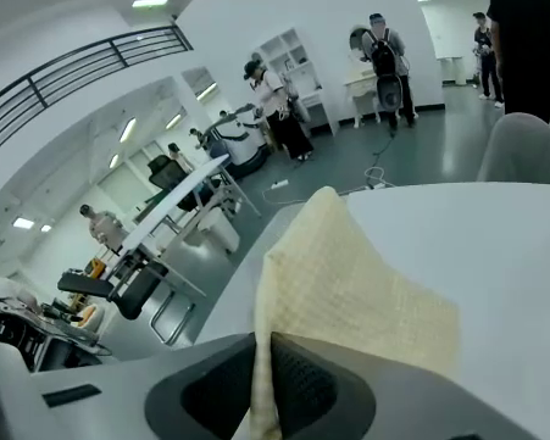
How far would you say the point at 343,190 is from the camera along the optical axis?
1.779 metres

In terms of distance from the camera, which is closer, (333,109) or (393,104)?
(393,104)

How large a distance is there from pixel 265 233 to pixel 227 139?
3034 mm

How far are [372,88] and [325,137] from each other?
3.700 ft

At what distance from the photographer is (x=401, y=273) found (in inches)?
9.55

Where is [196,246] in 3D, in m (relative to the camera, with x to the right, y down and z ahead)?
(-1.019, 0.335, 2.264)

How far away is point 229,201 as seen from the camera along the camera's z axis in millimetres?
2686

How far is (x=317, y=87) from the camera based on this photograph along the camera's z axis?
9.554 ft

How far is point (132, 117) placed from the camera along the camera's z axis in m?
3.249

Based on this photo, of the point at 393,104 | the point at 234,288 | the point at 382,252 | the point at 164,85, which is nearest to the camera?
the point at 382,252

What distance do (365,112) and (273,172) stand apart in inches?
75.76

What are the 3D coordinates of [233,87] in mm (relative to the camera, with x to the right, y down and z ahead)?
(-843, -2842, 3493)

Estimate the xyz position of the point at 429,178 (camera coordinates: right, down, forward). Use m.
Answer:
(1.365, -0.404, 1.370)

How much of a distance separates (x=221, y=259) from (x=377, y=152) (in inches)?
84.80

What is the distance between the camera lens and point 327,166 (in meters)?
2.298

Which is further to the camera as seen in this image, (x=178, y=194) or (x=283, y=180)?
(x=283, y=180)

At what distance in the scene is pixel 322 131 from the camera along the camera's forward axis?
3.522m

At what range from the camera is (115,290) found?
0.942 meters

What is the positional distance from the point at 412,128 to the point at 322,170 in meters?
1.472

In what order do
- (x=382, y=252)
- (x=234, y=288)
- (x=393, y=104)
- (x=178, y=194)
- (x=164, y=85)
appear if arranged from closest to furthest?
(x=382, y=252), (x=234, y=288), (x=178, y=194), (x=393, y=104), (x=164, y=85)

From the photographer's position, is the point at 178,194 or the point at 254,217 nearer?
the point at 178,194

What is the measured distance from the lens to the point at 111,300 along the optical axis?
924 mm

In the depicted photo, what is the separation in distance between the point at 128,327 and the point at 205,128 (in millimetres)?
3682
